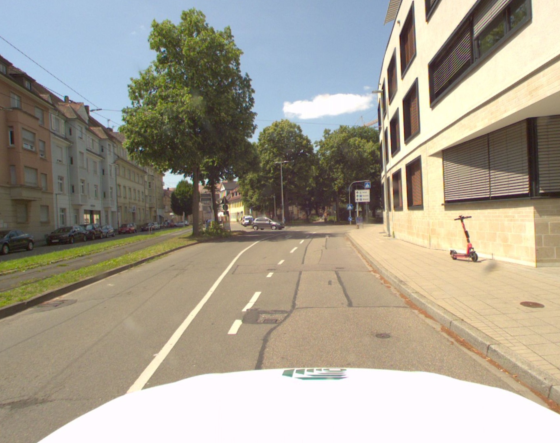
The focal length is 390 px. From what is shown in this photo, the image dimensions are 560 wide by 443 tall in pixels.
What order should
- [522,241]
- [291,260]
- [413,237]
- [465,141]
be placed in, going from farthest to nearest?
[413,237] → [291,260] → [465,141] → [522,241]

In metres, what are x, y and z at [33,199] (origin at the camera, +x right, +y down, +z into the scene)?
(-21.35, -1.89, 36.17)

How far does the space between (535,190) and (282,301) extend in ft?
20.8

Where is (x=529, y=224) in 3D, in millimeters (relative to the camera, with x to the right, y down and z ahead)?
(5746, 66, 8626)

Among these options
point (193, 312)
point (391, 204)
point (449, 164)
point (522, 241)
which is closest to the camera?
point (193, 312)

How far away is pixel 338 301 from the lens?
23.1ft

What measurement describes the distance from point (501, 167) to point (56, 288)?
11.2 m

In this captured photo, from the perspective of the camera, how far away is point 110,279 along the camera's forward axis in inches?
451

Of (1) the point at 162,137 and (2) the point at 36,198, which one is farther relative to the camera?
(2) the point at 36,198

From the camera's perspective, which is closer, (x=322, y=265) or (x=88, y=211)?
(x=322, y=265)

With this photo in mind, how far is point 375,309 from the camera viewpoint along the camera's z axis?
250 inches

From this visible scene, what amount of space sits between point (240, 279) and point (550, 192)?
7.56 meters

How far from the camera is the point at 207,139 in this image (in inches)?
1132

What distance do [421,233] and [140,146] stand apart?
64.2 feet

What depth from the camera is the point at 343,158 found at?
63.3 m

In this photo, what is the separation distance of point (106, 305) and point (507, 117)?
940cm

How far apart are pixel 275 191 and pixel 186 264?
164 ft

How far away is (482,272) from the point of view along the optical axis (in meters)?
7.97

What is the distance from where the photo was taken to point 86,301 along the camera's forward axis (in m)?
8.61

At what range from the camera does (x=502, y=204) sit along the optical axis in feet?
31.7

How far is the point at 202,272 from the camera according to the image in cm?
1190

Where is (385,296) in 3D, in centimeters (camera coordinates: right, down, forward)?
(202, 140, 736)

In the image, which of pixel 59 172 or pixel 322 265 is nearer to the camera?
pixel 322 265
